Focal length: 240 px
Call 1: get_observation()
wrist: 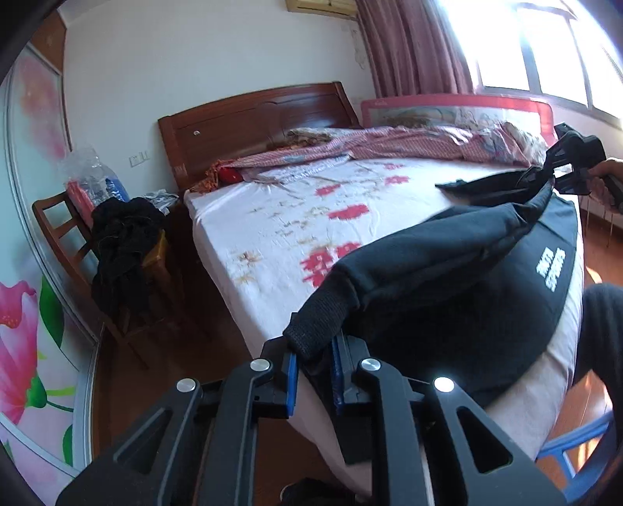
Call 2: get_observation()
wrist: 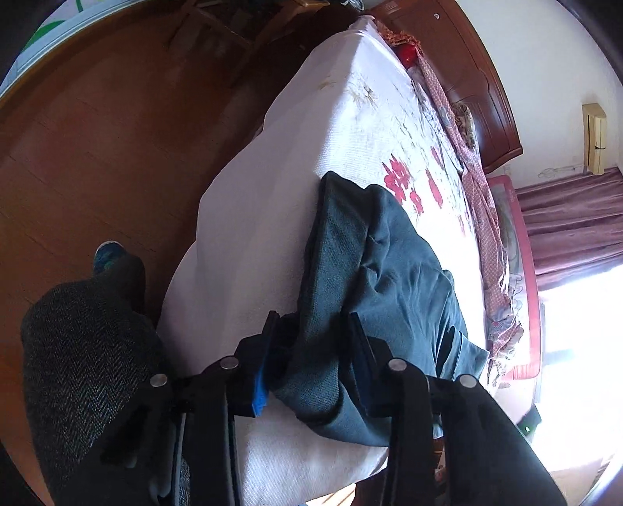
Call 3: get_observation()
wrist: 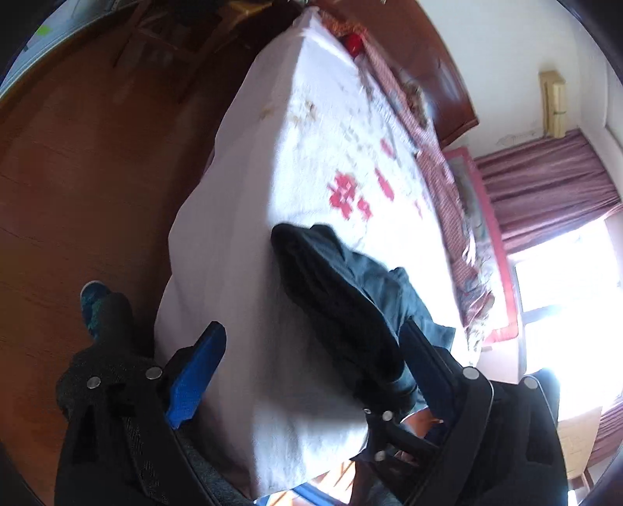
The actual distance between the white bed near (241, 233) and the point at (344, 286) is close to 10.5 cm.
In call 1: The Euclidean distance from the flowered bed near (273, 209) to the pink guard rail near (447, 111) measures 162.8 cm.
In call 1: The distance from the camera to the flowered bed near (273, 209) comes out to 69.6 cm.
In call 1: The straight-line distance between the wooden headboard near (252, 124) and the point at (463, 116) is 162.4 cm.
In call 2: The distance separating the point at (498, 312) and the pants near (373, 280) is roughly 106.5 cm.
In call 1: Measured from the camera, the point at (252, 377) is 7.0 cm away.
